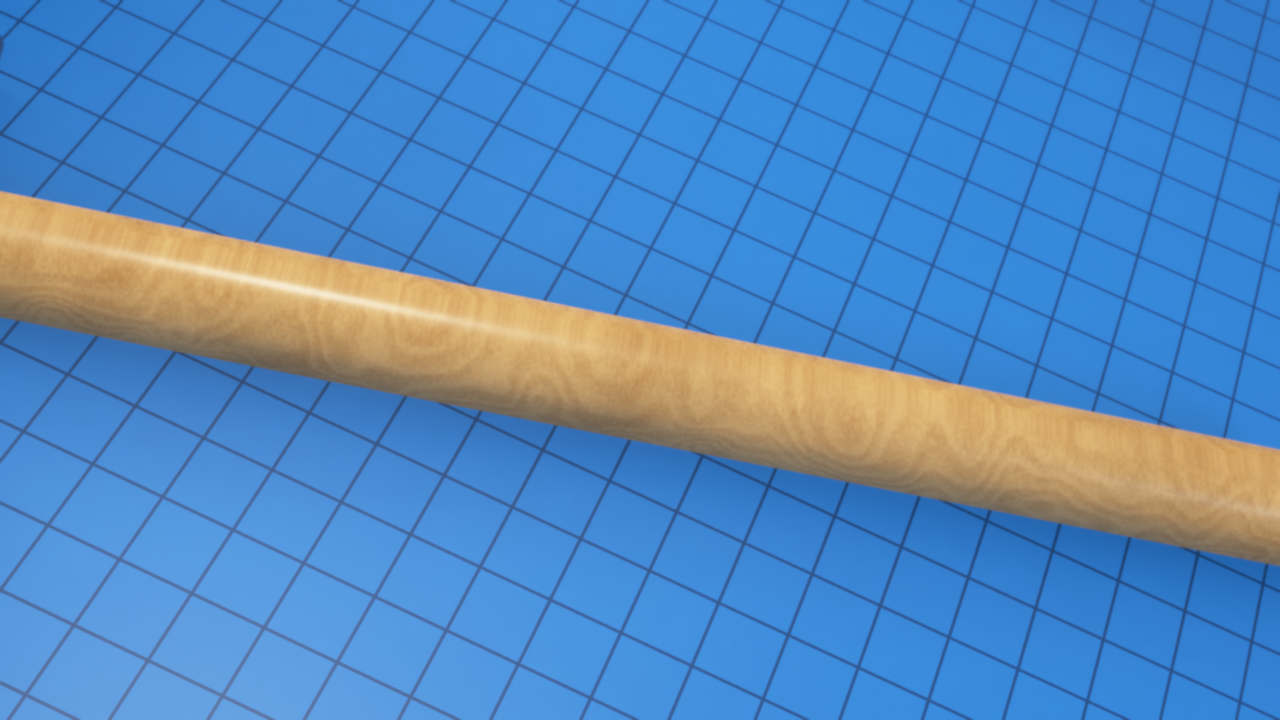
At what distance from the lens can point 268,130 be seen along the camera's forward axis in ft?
1.269

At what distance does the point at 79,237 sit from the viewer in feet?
1.083

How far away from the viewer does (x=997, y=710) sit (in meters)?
0.341

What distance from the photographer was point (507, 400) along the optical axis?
34.1 centimetres

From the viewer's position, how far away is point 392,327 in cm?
33.5

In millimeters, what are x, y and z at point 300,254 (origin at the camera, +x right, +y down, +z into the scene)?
(-68, -21, 341)

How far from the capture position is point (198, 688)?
0.311 meters

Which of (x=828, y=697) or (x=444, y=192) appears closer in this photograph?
(x=828, y=697)

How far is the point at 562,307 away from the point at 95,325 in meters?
0.092

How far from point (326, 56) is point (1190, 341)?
216 mm

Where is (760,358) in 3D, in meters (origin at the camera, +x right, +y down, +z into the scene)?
(0.025, 0.000, 0.346)

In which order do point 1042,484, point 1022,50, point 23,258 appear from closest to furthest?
point 23,258 → point 1042,484 → point 1022,50

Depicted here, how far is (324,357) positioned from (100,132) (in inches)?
3.40

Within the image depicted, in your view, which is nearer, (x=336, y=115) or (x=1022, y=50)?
(x=336, y=115)

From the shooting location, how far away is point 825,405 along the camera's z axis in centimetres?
34.4

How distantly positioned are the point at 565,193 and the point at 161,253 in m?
0.100

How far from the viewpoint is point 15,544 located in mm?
320

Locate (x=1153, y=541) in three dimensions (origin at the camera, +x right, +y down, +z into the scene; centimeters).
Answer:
(10.9, 3.9, 36.1)

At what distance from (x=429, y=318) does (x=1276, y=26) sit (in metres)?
0.276

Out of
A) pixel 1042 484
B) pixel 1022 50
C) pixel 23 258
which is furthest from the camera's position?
pixel 1022 50

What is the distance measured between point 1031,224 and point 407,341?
167 mm

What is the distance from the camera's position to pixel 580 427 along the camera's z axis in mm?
347
